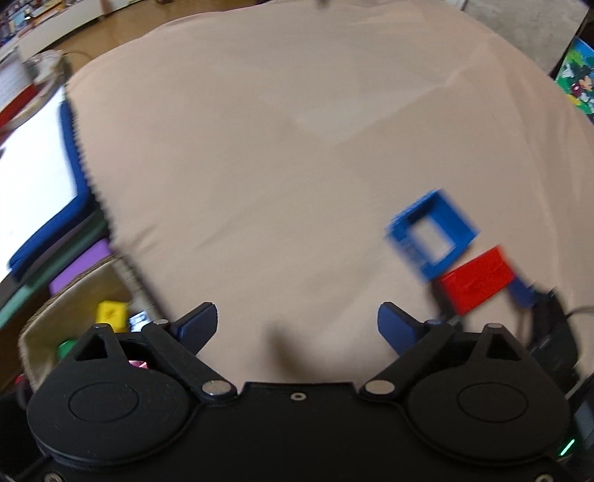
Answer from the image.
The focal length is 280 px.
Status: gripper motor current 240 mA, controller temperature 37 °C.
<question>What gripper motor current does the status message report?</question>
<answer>The gripper motor current is reported as 240 mA.</answer>
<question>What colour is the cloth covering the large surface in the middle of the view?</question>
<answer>Beige or light tan</answer>
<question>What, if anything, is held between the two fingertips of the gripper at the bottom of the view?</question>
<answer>Nothing is held between the two fingertips.</answer>
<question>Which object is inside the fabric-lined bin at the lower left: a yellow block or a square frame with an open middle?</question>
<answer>The yellow block</answer>
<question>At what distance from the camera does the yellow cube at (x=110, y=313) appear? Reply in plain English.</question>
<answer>I'd say 28.8 centimetres.</answer>
